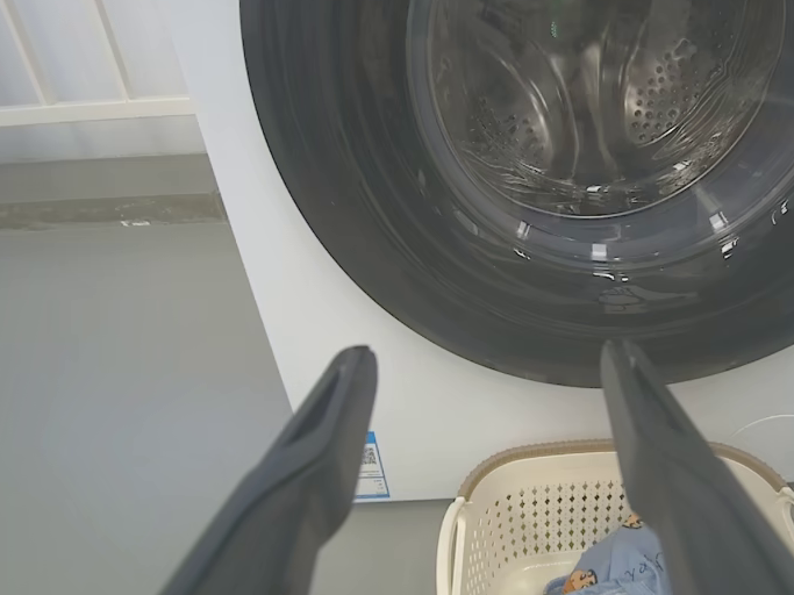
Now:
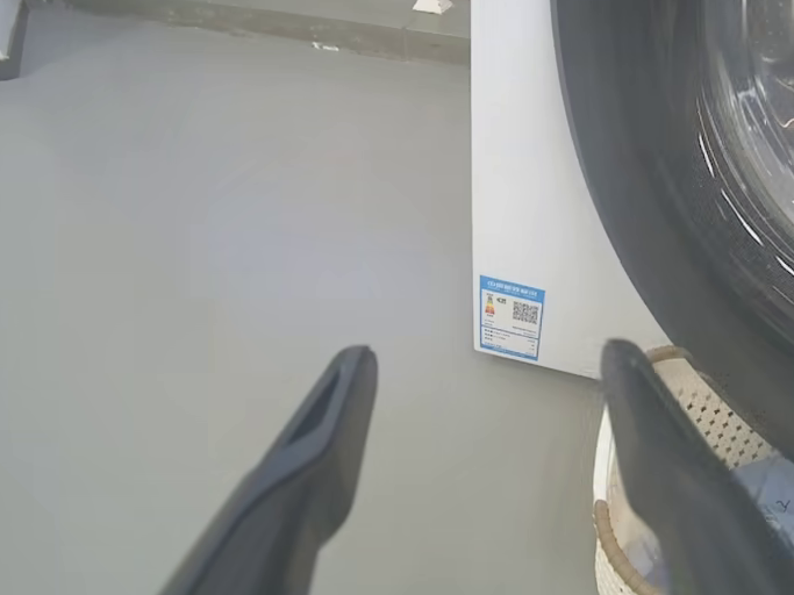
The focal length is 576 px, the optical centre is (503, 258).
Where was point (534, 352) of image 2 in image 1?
[384, 490]
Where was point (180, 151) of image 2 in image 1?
out of view
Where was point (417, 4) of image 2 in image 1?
hidden
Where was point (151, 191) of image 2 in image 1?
out of view
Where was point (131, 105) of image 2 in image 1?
out of view
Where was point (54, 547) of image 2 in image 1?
out of view
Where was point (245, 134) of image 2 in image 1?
[54, 334]
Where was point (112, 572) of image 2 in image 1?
out of view
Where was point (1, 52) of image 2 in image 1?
out of view
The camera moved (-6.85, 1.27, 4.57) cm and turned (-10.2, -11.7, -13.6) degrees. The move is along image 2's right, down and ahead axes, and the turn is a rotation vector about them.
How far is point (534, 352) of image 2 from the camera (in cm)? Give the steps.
In image 1: (384, 490)
Lens distortion: small
Without the rotation = (384, 490) rotated by (10.2, 11.7, 13.6) degrees = (470, 356)
Shift in x = 470 - 534 = -64 px
Pixels from centre = 470 - 503 = -33 px
Depth = (focal length · move right - pixels from centre · move ahead) / shift = (576 · (-6.85) - (-33) · 4.57) / (-64) = (-3945.6 - (-150.81)) / (-64) = -3794.79 / (-64) = 59.3 cm
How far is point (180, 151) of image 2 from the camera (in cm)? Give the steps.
In image 1: out of view, so can't triangulate
Depth by eye ≈ 88.4 cm
